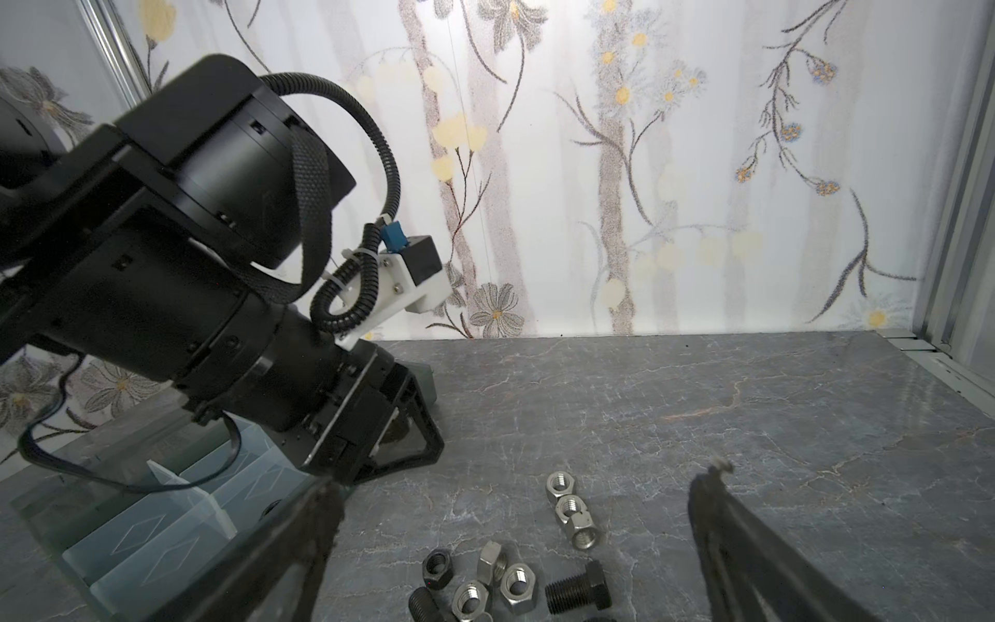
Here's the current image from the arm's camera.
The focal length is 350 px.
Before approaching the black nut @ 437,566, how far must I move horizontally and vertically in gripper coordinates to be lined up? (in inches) Left by 2.2 inches, down by 8.3 inches.
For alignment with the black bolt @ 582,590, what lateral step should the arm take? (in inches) Right by 1.9 inches.
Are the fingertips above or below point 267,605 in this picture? Above.
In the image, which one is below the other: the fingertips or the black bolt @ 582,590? The black bolt @ 582,590.
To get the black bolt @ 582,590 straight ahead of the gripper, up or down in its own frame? Down.
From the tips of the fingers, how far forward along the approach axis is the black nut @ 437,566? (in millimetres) ~98 millimetres.
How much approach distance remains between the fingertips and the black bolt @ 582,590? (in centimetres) ~6.4 centimetres.
